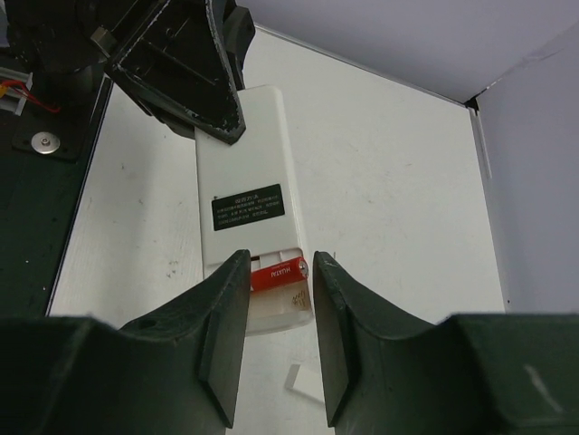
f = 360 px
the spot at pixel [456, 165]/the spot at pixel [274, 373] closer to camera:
The spot at pixel [274, 373].
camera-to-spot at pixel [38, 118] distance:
423 millimeters.
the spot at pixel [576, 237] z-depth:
585 millimeters.
